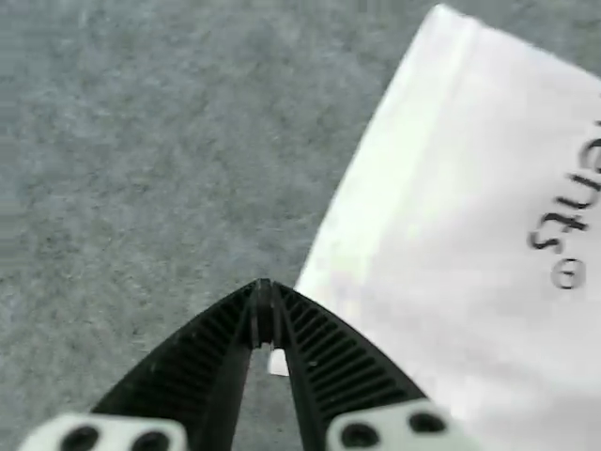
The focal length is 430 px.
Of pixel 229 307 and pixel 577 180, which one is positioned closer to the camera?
pixel 229 307

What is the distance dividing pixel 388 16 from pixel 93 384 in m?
0.189

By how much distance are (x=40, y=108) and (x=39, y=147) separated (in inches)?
0.60

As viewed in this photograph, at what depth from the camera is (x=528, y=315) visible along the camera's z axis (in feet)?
0.556

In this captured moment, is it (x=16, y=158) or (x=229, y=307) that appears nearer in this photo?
(x=229, y=307)

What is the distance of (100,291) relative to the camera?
0.176m

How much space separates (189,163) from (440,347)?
0.124 metres

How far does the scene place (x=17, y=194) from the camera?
0.569ft

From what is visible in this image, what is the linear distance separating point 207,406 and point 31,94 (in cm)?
15.0

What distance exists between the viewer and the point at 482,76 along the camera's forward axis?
0.535 feet

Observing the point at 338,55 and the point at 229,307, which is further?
the point at 338,55

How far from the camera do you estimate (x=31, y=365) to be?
0.180m

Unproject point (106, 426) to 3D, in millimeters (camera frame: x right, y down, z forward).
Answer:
(-31, 35, 73)

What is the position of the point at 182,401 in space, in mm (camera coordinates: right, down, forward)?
(-21, 35, 83)

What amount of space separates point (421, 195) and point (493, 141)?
34mm

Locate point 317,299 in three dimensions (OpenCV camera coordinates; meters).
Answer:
(0.010, 0.031, 0.173)

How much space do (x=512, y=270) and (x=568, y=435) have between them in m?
0.074

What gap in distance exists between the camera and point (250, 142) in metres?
0.168

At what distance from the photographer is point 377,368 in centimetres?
8.9

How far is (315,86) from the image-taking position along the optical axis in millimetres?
166

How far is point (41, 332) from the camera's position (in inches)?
7.01
